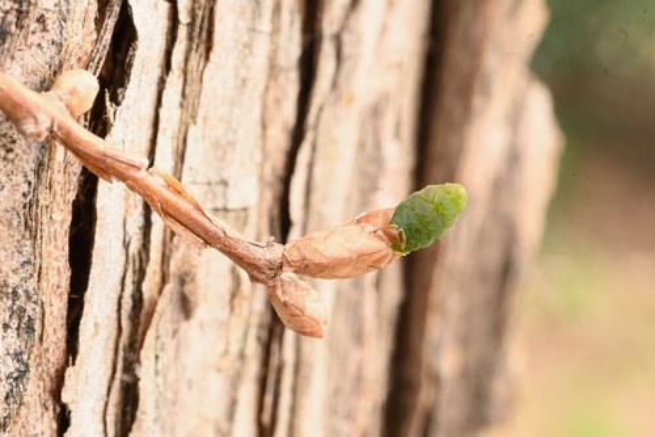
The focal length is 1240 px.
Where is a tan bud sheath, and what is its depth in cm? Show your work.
Pixel: (345, 248)
Edges: (282, 267), (398, 234)
Span in pixels = √((398 - 282)² + (267 - 234)²) = 121 px
Real span ≈ 1.2 cm
Distance = focal length · real span / span in pixels = 1240 · 1.2 / 121 = 12.3 cm
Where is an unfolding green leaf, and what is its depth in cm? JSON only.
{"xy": [429, 214], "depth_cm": 11.8}
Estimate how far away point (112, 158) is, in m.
0.117
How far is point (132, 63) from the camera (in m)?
0.135
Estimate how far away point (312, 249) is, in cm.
12.1
